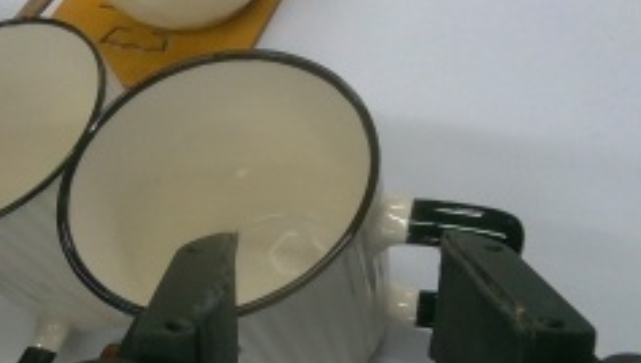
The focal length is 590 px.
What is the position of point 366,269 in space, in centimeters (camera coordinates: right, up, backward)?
(1.2, -2.4, -15.8)

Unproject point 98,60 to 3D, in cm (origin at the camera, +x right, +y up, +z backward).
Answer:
(-7.3, 3.9, -19.3)

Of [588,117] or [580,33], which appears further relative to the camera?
[580,33]

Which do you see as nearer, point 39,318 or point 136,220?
point 136,220

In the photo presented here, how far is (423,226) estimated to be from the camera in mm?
153

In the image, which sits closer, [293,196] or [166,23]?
[293,196]

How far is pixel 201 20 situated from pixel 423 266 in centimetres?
17.2

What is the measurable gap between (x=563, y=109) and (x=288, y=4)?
0.157 metres

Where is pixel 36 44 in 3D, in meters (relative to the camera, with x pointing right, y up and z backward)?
(-0.105, 0.050, -0.215)

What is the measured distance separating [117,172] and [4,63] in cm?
8.0

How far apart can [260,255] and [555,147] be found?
0.133 meters

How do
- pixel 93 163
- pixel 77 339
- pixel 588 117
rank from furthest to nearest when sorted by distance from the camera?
pixel 588 117, pixel 77 339, pixel 93 163

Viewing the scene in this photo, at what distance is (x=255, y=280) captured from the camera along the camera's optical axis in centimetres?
23.5

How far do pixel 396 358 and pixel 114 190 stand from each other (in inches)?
4.65

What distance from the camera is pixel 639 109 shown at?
10.27 inches

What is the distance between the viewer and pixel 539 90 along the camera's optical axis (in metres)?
0.275

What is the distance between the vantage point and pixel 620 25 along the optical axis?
0.944 ft

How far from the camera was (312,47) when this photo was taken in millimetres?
313

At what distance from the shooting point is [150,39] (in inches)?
13.11

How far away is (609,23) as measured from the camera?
0.952 feet

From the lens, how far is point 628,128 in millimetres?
257

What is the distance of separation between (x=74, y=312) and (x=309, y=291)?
0.118m

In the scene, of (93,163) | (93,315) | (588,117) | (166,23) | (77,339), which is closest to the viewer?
(93,163)
